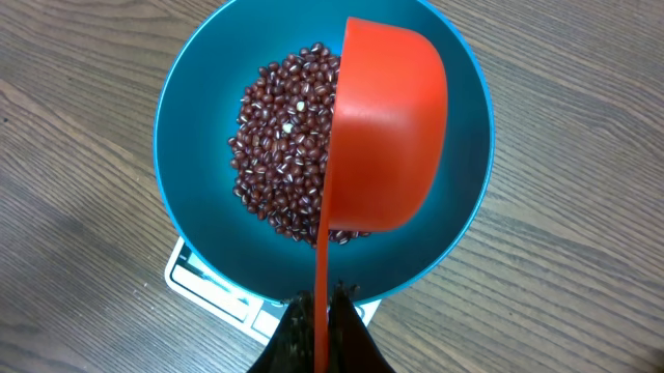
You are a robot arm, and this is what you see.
| the point at (335, 259) or the point at (23, 332) in front | The point at (335, 259) |
| the point at (461, 349)-the point at (377, 266) closer to camera | The point at (377, 266) |
| the point at (612, 183) ↔ the point at (377, 266) distance | 19.6 cm |
| the point at (471, 310) camera distance | 24.8 cm |
| the point at (612, 183) depth value | 24.4 cm |
| Euclidean distance the point at (471, 310) to the point at (461, 349) | 3.0 cm |
| 3D dist the point at (335, 259) to the point at (23, 332) | 28.1 cm |
